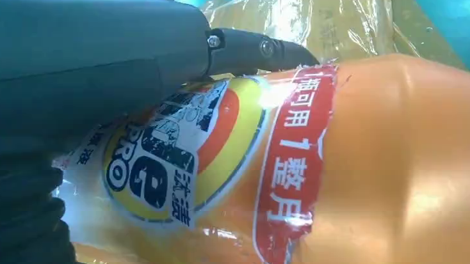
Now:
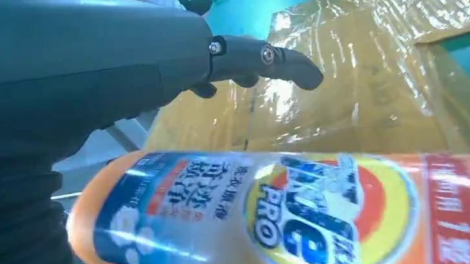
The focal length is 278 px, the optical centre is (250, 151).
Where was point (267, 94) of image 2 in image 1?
hidden
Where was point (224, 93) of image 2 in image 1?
hidden
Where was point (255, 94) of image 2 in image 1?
hidden
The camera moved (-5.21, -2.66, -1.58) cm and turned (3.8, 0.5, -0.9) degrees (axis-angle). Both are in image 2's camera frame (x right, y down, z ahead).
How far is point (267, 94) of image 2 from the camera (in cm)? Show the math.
Same point in image 1: hidden, so can't triangulate
Depth by eye ≈ 31.5 cm
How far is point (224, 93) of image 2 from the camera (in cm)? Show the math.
Same point in image 1: hidden, so can't triangulate
Depth by eye ≈ 35.9 cm
